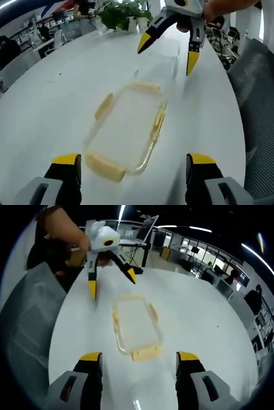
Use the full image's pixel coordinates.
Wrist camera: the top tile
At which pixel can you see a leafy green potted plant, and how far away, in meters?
[122,13], 0.561 meters

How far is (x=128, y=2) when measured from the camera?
56.7 centimetres

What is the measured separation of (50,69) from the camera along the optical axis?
1.480 feet

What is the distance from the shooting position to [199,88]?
0.248m

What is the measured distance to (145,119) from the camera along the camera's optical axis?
20.2 centimetres

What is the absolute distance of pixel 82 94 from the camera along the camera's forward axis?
0.268 m

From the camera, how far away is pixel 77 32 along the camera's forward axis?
1822mm

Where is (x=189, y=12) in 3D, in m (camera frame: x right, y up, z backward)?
(0.103, 0.180, -0.162)

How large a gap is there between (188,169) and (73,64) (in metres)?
0.506

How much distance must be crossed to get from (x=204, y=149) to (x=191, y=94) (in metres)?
0.125

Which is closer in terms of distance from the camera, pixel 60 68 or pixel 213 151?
pixel 213 151

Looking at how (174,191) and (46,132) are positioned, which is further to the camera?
(46,132)

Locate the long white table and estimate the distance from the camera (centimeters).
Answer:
(48,105), 25.3 centimeters

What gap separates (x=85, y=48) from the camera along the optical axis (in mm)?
573

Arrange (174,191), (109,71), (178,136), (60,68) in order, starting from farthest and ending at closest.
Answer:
(60,68) → (109,71) → (178,136) → (174,191)

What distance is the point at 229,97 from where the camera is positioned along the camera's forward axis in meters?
0.217

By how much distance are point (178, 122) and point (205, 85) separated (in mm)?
140

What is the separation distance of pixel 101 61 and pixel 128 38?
0.302 m

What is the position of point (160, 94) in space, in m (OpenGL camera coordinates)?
(0.048, 0.016, -0.241)
